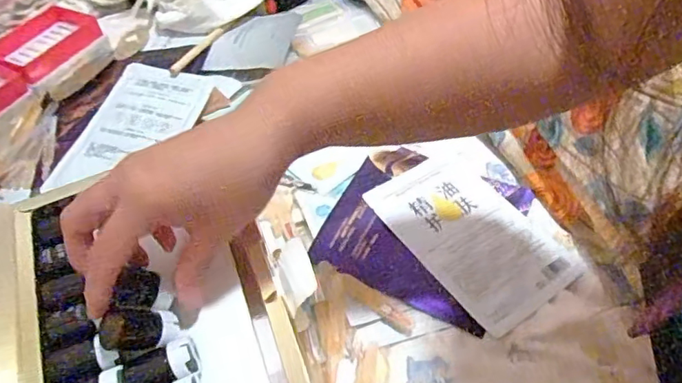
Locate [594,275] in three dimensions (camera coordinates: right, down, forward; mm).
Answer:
(205, 68, 425)

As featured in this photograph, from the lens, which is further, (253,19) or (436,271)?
(253,19)

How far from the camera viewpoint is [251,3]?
673 mm

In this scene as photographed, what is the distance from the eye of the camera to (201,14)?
637 mm

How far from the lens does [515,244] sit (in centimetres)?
44.8

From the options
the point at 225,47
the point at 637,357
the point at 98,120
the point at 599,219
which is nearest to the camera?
the point at 637,357

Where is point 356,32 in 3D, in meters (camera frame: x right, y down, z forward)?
(0.019, -0.195, 0.644)

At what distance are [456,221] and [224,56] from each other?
12.95 inches

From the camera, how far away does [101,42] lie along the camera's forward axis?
654mm

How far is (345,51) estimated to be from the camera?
0.944ft

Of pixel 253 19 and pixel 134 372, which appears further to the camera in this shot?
pixel 253 19

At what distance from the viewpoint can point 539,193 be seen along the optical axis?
473 millimetres

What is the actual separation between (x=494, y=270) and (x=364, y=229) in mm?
113

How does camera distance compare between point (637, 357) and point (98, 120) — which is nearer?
point (637, 357)

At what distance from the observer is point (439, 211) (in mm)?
467

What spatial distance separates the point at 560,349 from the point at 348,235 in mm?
185

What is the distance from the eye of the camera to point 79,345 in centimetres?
28.5

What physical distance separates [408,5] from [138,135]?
33.8 cm

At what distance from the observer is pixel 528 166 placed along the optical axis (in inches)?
18.88

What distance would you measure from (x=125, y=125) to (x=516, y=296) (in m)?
0.408

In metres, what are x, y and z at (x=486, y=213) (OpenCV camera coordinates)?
(0.129, 0.019, 0.466)

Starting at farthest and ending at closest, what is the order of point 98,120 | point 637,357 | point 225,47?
point 225,47
point 98,120
point 637,357

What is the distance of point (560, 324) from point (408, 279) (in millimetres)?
119
